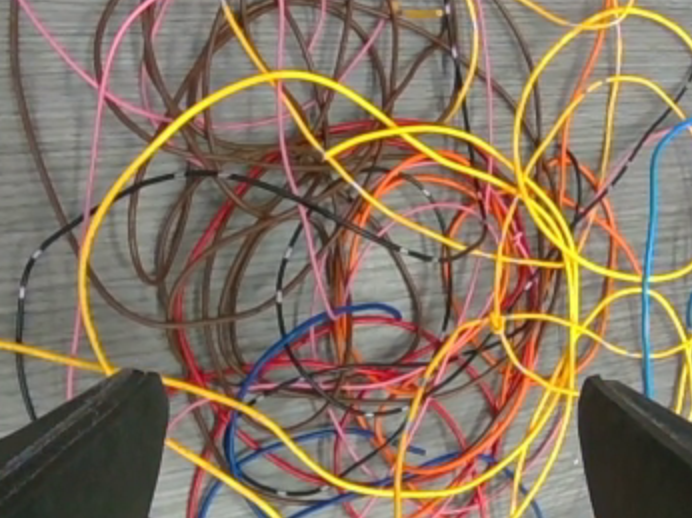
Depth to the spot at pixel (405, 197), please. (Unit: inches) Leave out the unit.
10.0
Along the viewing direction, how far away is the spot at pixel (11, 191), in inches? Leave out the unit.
8.4
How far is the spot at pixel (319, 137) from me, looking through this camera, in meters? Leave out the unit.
0.240
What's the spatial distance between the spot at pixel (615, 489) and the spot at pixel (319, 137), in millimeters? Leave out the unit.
149
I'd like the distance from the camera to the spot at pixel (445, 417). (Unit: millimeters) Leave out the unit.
257
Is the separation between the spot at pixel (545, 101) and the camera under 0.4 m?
Yes
